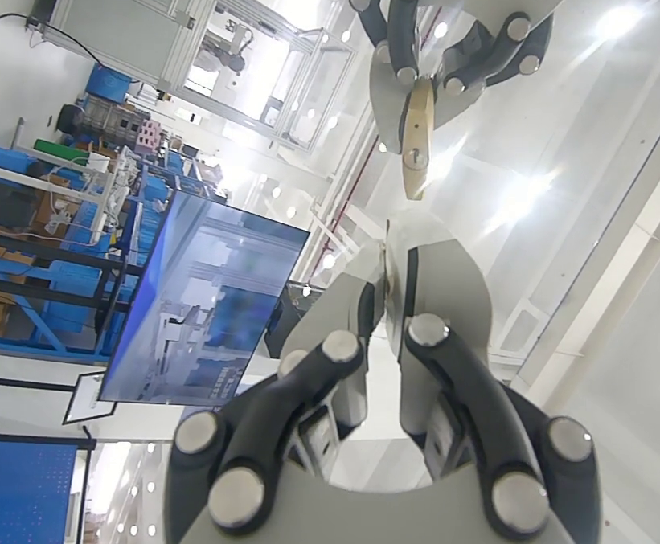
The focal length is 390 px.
From the lens, the point at <317, 185> is about 16ft away.
The distance separating the point at <79, 451> and the small silver key at <383, 256> is roughly 13ft.
Depth-wise, of the point at <89, 321> and the lock at <416, 141>, the nearer is the lock at <416, 141>.
The direct distance between the lock at <416, 141> and the point at <618, 44> works out to 13ft.
The 3D distance between the point at <640, 278> and the point at <653, 14> comes to 7ft.
Behind the small silver key at <383, 256>, at a greater camera distance, sits the point at <249, 97>, by 13ft.
The point at <618, 44> has a depth from the camera of 9ft.
Going straight from the point at <317, 185> to the point at <89, 321> covers 10ft.
